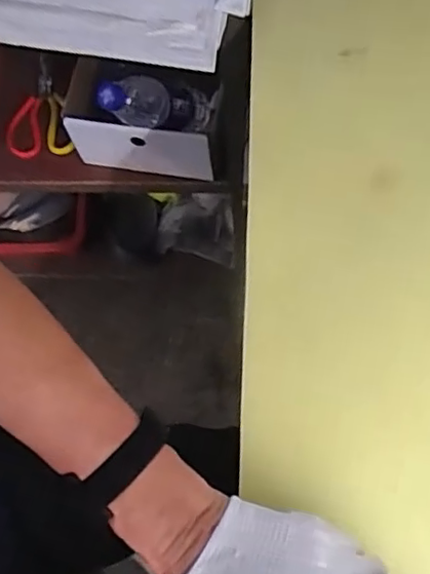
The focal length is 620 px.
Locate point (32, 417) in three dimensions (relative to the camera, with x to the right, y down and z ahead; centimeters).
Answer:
(-10.3, 7.4, 34.2)

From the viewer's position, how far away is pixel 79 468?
34.7 centimetres

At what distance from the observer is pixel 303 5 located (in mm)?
622

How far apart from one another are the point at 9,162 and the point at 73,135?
0.142 m

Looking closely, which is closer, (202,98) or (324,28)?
(324,28)

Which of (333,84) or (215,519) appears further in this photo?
(333,84)

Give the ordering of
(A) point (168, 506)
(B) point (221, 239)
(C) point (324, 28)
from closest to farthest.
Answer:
(A) point (168, 506), (C) point (324, 28), (B) point (221, 239)

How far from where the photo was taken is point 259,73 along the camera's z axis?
63.7cm

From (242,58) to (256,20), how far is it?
39 millimetres

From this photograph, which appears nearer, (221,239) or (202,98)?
(202,98)

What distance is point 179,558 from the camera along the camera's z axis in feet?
1.141

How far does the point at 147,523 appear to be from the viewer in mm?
347

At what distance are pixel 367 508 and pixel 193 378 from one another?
67.3 centimetres

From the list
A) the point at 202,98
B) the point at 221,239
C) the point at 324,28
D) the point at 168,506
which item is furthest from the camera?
the point at 221,239

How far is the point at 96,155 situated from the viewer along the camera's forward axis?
2.884ft

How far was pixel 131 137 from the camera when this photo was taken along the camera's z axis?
2.731 feet

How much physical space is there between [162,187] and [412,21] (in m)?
0.421

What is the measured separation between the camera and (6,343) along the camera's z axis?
33.5cm

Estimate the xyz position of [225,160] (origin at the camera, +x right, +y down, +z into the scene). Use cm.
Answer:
(1.3, -16.5, 83.9)

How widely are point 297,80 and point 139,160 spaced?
1.028 feet

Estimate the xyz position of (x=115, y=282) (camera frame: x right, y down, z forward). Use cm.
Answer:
(-19.6, -0.5, 121.6)

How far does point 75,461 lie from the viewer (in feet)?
1.136

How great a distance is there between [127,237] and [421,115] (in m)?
0.680
